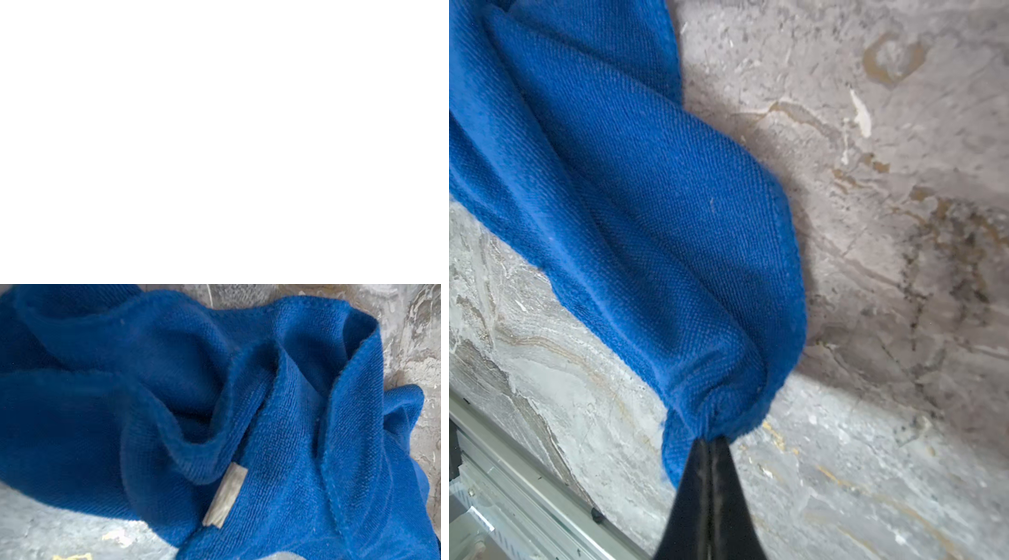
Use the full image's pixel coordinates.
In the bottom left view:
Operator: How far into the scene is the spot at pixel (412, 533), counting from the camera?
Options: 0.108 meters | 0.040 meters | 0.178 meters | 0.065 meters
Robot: 0.178 meters
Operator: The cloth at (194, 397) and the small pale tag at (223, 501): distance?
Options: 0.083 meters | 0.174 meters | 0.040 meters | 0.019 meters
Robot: 0.040 meters
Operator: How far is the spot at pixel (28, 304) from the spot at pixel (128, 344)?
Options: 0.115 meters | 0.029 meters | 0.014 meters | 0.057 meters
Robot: 0.029 meters
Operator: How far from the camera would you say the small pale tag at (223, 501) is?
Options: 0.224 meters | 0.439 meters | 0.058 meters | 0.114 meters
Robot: 0.114 meters
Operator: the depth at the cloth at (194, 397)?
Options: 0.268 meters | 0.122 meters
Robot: 0.122 meters
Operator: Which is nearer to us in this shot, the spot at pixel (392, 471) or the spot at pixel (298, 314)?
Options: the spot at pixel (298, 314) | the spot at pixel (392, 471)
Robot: the spot at pixel (298, 314)
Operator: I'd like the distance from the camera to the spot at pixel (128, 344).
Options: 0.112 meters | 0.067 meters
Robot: 0.112 meters
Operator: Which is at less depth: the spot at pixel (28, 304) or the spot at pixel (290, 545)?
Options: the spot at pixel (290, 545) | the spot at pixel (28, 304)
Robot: the spot at pixel (28, 304)
